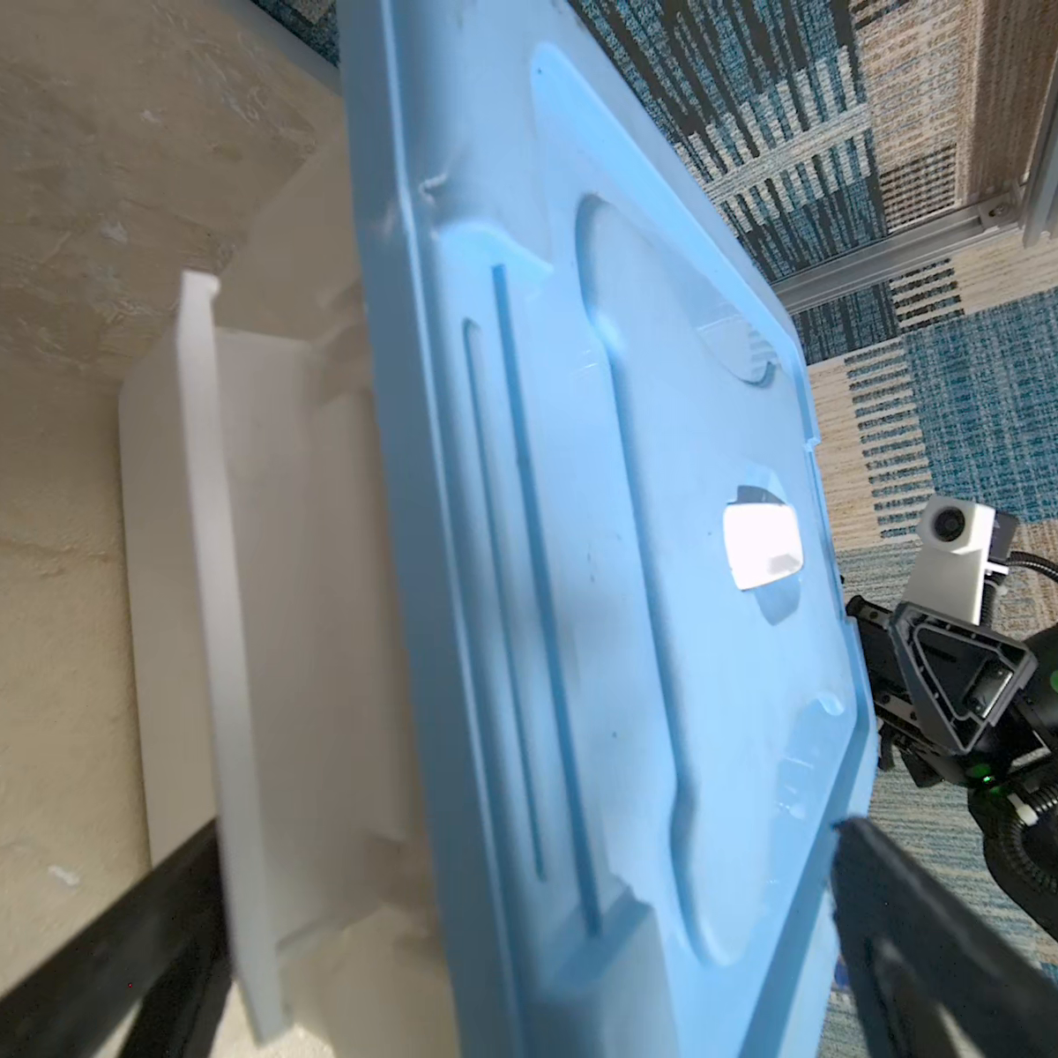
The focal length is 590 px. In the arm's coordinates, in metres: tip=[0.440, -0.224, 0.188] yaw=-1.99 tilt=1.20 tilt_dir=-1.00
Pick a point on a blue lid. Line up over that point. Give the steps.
Blue lid: at (644, 703)
Where the gripper would land: (538, 853)
Gap right in the image ≈ 0.018 m
Gap up in the image ≈ 0.022 m
Image right, in the arm's axes = (cos(yaw), sin(yaw)) = (cos(-1.99), sin(-1.99)) = (-0.407, -0.913)
Image up, in the arm's axes = (-sin(yaw), cos(yaw)) = (0.913, -0.407)
Move = gap right × image right + gap up × image up = 0.018 × (-0.407, -0.913) + 0.022 × (0.913, -0.407) = (0.013, -0.025) m
Goal = tip + move = (0.440, -0.224) + (0.013, -0.025) = (0.453, -0.249) m
Length of the move = √(0.013² + (-0.025)²) = 0.028 m
Lined up already (within 0.02 m)? 0.028 ≥ 0.02, so no
